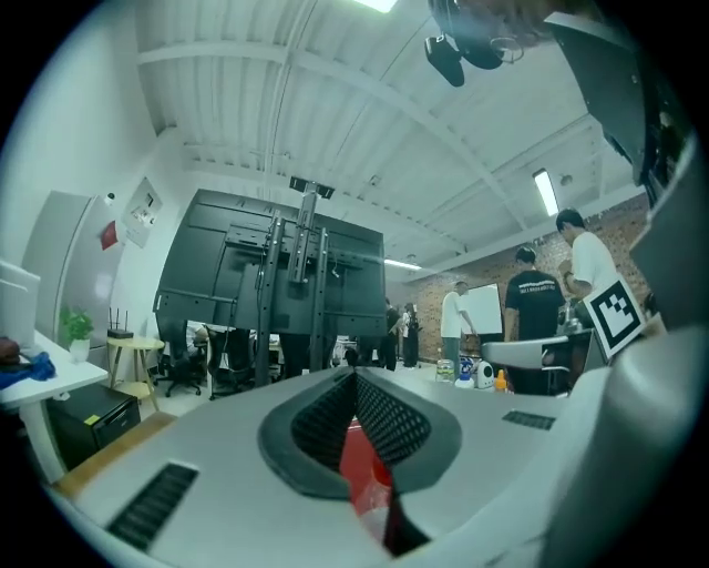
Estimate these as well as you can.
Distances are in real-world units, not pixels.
### What's the distance between pixel (268, 192) and pixel (462, 262)? Don't use digits.
Four hundred fifty-nine centimetres

### What's the distance between pixel (429, 175) and pixel (341, 305)? Don't use digits.
Two hundred thirty-one centimetres

### What's the distance between pixel (310, 324) and pixel (411, 193)? Don't use digits.
Two hundred fifty-eight centimetres

### Is pixel (410, 195) more than 500 centimetres from where the picture was taken? Yes or no?
No

### Tell me the distance from the viewpoint to pixel (411, 193). Don't use digits.
Two hundred forty-five centimetres

### I'm checking: pixel (462, 262) further than 800 centimetres from the camera? Yes or no?
No

### Which is nearest the camera out of pixel (429, 175) and pixel (310, 324)?
Pixel (310, 324)

